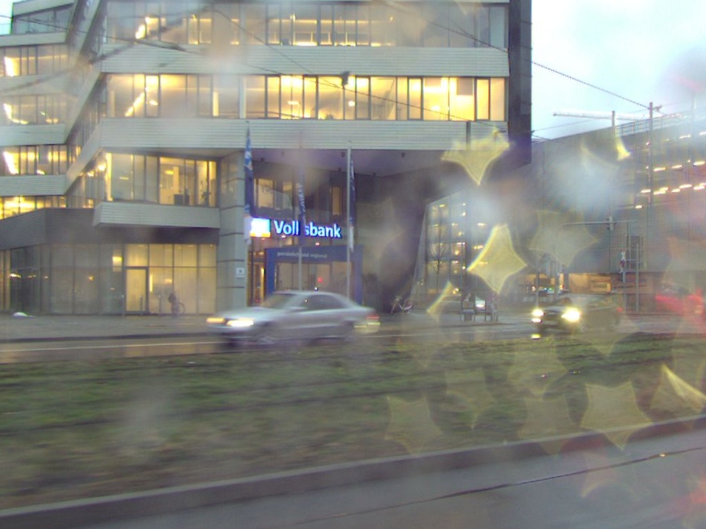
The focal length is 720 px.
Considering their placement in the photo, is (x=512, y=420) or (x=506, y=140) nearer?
(x=512, y=420)

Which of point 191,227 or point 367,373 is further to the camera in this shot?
point 191,227

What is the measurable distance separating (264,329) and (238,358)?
4.30 m

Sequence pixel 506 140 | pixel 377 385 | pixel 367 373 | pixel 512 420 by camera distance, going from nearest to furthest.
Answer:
pixel 512 420 → pixel 377 385 → pixel 367 373 → pixel 506 140

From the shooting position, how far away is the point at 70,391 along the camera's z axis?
9.32 m

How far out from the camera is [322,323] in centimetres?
1975

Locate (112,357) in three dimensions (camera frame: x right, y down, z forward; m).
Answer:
(-4.64, 1.71, 13.66)

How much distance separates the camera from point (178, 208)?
38099 mm

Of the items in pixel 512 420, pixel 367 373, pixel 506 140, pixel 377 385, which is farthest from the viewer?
pixel 506 140

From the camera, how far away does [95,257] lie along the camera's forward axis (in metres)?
38.9

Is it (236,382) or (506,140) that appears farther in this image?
(506,140)

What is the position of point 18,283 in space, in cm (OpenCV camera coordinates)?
(-1897, 105, 4005)

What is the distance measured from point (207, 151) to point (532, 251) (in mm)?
17703

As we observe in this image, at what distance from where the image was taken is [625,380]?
10521 mm

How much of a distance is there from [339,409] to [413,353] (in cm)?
734

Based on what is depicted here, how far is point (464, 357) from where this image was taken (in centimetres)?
1436

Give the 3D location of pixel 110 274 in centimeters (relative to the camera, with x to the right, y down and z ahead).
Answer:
(-1341, 53, 3927)

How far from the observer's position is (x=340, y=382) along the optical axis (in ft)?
34.0

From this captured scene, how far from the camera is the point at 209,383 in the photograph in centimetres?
1017

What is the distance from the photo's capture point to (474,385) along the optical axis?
10039 mm

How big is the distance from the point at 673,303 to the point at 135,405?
63.4 metres

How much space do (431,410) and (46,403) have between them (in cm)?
444

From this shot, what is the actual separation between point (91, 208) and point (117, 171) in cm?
295
